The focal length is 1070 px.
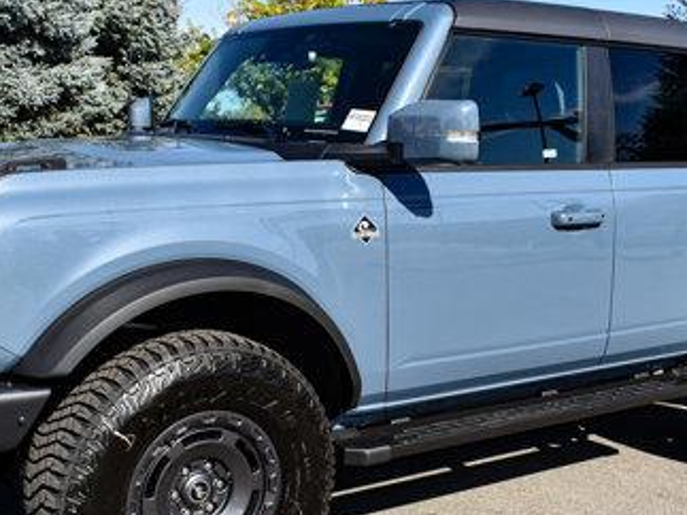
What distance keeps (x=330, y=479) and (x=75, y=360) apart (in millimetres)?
998

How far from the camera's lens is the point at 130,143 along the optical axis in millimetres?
4098

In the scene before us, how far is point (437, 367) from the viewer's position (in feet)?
12.5

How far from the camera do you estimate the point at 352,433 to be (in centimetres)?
366

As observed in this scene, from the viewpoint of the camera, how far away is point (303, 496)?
339 centimetres

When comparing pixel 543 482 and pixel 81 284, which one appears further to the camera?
pixel 543 482

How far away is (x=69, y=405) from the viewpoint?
3.00m

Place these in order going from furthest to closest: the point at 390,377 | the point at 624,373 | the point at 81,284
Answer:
the point at 624,373, the point at 390,377, the point at 81,284

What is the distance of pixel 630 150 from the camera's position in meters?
4.39

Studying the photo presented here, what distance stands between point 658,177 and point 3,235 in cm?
271

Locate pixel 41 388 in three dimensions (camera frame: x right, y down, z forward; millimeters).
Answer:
(-840, 364, 2952)

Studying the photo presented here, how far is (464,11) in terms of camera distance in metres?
3.94

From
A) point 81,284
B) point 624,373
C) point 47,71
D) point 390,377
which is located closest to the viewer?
point 81,284

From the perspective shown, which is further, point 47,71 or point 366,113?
point 47,71

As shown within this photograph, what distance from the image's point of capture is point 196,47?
20.4 m

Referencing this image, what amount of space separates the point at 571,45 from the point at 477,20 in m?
0.50

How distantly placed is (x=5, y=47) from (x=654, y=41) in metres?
13.1

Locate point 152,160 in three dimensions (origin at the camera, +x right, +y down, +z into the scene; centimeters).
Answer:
(-62, -31, 345)

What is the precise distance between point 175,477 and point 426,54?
1.72 meters

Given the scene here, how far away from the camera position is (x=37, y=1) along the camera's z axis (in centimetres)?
1544

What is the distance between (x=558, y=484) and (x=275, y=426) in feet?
6.26

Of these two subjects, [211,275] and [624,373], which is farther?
[624,373]

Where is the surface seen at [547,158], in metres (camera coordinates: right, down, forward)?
(0.78, -0.38, 4.12)
